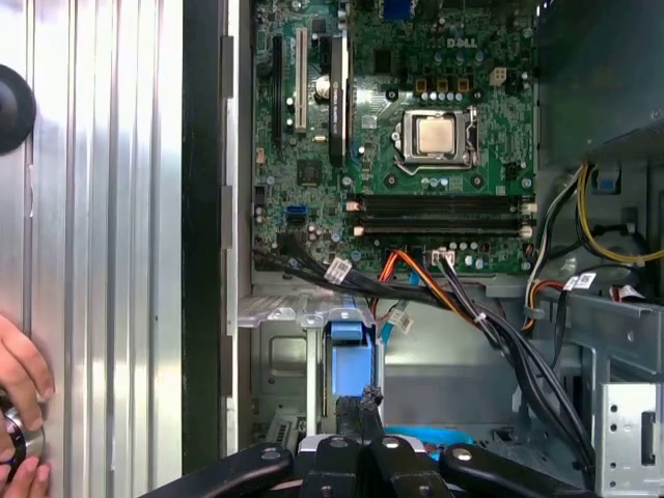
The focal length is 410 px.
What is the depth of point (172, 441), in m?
0.38
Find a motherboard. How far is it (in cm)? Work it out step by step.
Pixel: (395, 106)
Endpoints: (255, 136), (533, 136)
Span in the image = 533 - 255 = 278 px
Real span ~ 24.4 cm
Distance = focal length * real span / span in the image = 410 * 24.4 / 278 = 36.0 cm
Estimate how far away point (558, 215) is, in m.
0.36
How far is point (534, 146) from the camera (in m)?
0.36
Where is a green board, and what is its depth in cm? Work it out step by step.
Pixel: (418, 47)
Endpoints: (255, 135), (533, 139)
Span in the image = sqrt((533 - 255)**2 + (139 - 135)**2) = 278 px
Real span ~ 24.4 cm
Distance = focal length * real span / span in the image = 410 * 24.4 / 278 = 36.0 cm
